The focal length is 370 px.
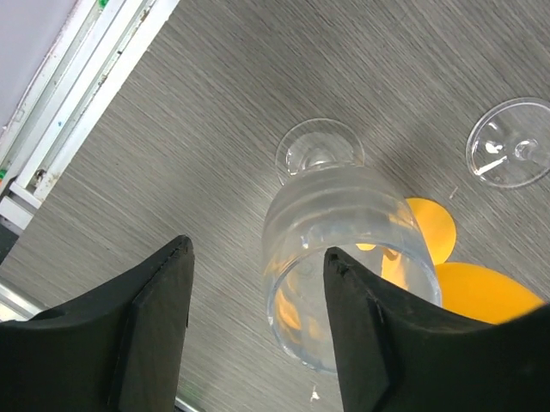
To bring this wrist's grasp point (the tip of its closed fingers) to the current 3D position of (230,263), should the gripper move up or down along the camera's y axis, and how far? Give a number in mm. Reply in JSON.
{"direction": "down", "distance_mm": 32}

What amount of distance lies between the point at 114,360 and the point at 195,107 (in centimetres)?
23.3

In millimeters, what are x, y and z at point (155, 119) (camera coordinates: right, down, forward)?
(-91, -66, 280)

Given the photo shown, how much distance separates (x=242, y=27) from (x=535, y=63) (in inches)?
7.96

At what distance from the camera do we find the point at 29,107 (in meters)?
0.325

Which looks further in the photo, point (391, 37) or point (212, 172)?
point (212, 172)

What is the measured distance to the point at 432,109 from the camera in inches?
10.63

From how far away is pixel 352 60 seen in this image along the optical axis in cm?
25.9

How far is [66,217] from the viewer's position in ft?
1.037

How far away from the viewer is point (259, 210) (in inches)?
12.01

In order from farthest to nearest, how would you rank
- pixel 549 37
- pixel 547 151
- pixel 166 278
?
pixel 547 151 > pixel 549 37 > pixel 166 278

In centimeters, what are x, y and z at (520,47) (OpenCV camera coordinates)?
(16.6, -10.7, 25.2)

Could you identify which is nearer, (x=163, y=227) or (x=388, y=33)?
(x=388, y=33)

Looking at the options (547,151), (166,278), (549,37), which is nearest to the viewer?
(166,278)

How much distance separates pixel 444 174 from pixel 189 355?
28.9 cm

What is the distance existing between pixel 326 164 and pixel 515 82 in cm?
14.1

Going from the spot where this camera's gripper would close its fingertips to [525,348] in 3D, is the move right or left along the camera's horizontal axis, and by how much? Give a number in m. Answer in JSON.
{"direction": "right", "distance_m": 0.034}

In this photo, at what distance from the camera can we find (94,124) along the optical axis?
28.4 centimetres

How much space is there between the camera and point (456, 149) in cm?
28.1

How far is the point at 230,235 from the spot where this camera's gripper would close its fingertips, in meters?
0.169

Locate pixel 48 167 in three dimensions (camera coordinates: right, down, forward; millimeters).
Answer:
(-195, -33, 314)

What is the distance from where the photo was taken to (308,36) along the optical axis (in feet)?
0.835

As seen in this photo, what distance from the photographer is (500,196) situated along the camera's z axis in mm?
293

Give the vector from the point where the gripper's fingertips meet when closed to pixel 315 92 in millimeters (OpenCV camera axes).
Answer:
(36, -101, 119)

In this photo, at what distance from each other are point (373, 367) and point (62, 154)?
1.011ft

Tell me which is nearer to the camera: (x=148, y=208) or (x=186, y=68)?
(x=186, y=68)

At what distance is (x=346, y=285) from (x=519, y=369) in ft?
0.212
